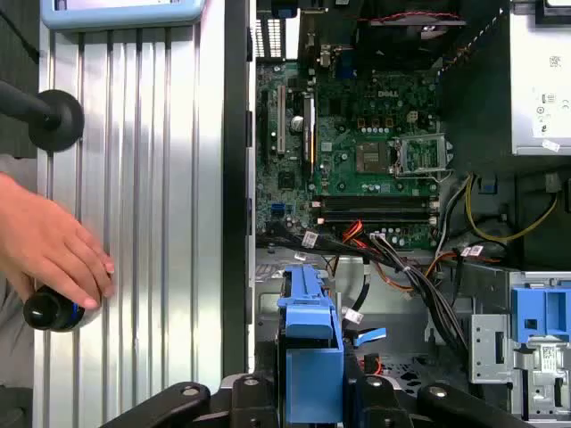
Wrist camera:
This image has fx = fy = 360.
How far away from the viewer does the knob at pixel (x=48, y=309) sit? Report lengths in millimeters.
Approx. 417 mm.
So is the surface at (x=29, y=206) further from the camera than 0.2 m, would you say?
Yes.
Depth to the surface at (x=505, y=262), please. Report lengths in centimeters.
Approx. 43.4 cm.
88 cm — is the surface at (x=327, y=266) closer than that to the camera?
Yes.
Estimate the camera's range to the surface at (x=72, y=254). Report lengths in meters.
Approx. 0.431 m.
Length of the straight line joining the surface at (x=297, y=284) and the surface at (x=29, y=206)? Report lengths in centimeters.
Approx. 40.3 cm.
